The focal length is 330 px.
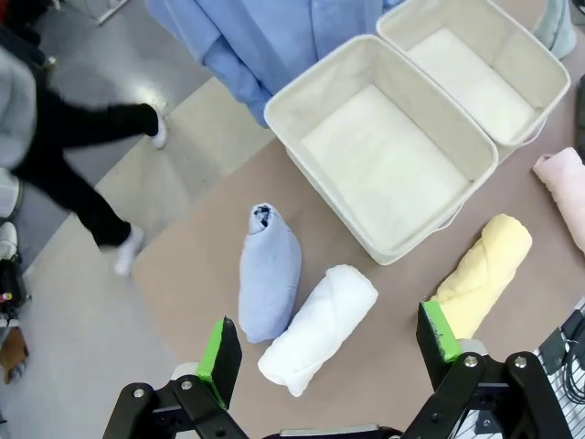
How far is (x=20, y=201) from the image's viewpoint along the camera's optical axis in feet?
6.696

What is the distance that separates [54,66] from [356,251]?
332.1 cm

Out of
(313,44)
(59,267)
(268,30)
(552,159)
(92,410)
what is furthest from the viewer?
(59,267)

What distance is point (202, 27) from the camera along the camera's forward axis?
502 mm

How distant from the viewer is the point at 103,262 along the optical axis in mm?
1698

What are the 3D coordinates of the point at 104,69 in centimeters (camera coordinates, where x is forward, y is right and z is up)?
(205.6, -142.6, 117.2)

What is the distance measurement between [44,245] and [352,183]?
2286 mm

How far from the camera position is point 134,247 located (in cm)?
158.9

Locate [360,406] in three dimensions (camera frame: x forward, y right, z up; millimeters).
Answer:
(491, 116, -306)

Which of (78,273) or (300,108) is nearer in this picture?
(300,108)

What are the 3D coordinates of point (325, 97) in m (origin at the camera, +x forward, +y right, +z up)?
(0.529, 0.057, 0.212)

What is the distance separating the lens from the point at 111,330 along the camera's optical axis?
5.305 ft

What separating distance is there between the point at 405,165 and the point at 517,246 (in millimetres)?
229

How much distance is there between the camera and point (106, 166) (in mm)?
1824

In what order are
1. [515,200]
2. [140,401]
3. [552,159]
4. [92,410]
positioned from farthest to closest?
[92,410] → [515,200] → [552,159] → [140,401]

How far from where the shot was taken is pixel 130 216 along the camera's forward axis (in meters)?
1.701

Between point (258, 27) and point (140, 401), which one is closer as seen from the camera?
point (140, 401)

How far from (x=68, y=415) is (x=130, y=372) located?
2.705 ft

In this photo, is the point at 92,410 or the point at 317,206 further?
the point at 92,410

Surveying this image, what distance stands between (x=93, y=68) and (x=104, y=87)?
0.338m

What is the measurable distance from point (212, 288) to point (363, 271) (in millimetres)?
270

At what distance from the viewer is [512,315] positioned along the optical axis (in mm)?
455

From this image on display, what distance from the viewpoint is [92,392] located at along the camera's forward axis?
1.595m
